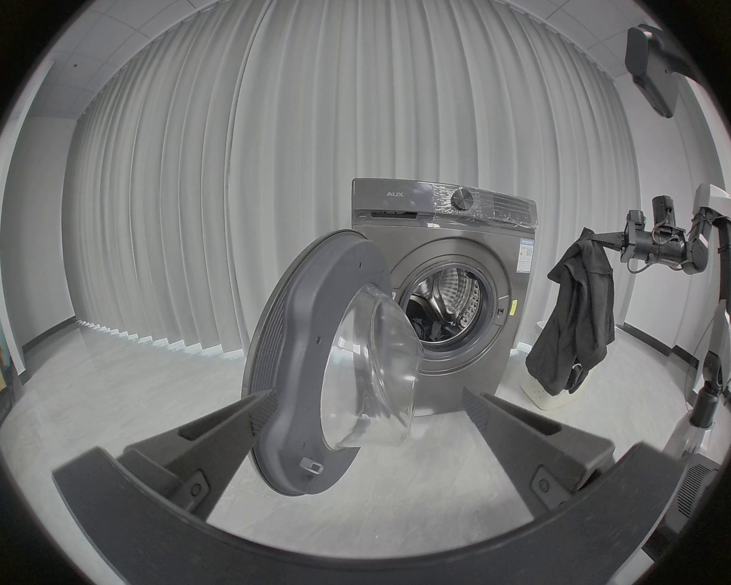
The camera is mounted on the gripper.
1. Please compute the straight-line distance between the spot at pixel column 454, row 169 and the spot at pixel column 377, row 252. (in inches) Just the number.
35.2
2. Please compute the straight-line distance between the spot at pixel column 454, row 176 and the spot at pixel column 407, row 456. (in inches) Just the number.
50.0
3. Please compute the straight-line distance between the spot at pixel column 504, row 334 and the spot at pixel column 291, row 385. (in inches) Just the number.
28.7
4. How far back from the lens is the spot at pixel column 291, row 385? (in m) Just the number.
0.167
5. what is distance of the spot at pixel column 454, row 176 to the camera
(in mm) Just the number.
893
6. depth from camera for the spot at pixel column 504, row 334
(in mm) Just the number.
614
